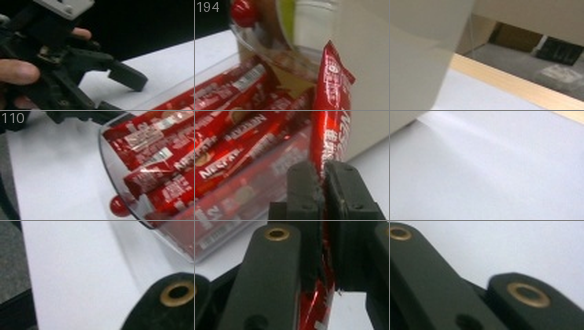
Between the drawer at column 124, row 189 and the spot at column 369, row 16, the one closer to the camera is the spot at column 369, row 16.
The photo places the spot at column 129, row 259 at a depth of 22.1 cm.
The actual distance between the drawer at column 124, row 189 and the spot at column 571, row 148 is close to 40.7 cm.
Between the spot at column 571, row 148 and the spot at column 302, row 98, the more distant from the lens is the spot at column 571, row 148.
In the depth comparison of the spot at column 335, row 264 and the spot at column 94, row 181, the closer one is the spot at column 335, row 264.
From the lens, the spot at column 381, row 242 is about 6.9 cm away.
